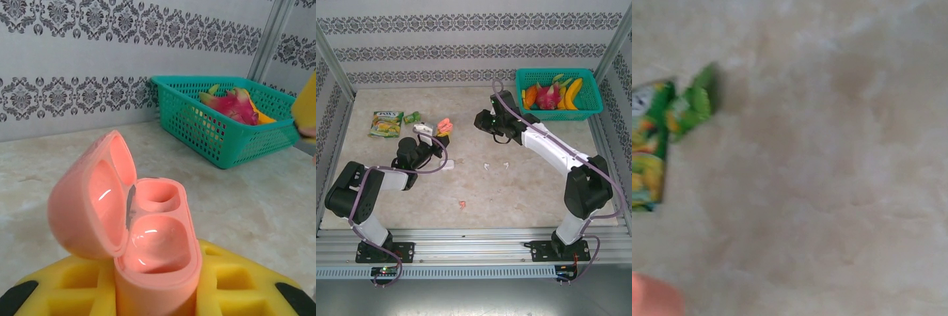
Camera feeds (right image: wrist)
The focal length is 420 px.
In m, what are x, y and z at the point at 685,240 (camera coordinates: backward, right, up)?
(-0.431, -0.107, -0.085)

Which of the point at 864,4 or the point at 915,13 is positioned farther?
the point at 864,4

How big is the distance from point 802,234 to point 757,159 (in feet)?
0.286

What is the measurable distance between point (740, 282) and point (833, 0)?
25.8 centimetres

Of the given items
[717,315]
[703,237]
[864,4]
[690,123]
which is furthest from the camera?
[690,123]

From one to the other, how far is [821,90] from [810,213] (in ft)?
0.337

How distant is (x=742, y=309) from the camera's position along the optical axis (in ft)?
1.189

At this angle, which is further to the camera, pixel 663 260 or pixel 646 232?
pixel 646 232

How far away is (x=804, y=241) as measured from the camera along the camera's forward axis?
335mm

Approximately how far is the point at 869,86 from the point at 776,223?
13.6 centimetres

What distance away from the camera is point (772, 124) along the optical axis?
384 mm

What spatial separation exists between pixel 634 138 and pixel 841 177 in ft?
0.891

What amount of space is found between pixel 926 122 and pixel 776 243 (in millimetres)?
157

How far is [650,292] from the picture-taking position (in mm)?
167

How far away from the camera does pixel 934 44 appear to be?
29.7 centimetres

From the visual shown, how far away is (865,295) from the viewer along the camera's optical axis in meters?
0.291

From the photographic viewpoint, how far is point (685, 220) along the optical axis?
1.435ft

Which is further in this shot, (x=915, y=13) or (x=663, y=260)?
(x=663, y=260)

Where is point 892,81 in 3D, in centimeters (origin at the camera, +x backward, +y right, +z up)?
(-31.3, 7.7, 5.7)

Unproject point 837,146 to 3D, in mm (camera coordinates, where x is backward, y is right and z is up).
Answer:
(-333, 38, 9)

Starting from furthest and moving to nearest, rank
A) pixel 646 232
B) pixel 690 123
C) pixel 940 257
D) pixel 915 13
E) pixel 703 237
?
pixel 646 232 → pixel 690 123 → pixel 703 237 → pixel 915 13 → pixel 940 257

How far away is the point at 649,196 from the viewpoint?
0.457 meters

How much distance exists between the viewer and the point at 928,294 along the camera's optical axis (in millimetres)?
262
